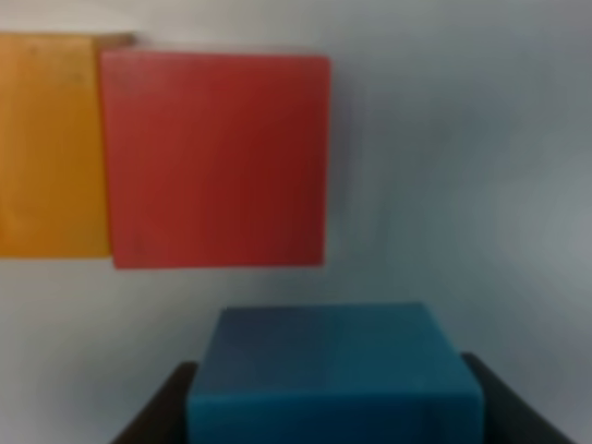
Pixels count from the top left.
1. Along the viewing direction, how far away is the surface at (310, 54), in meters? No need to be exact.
approximately 0.16 meters
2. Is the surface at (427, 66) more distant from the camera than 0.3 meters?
no
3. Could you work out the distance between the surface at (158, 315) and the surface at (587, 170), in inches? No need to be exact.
approximately 5 inches
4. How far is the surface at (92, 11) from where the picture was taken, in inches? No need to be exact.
approximately 6 inches
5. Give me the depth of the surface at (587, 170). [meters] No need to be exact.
approximately 0.18 meters
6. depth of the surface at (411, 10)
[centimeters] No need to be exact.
approximately 16 centimeters
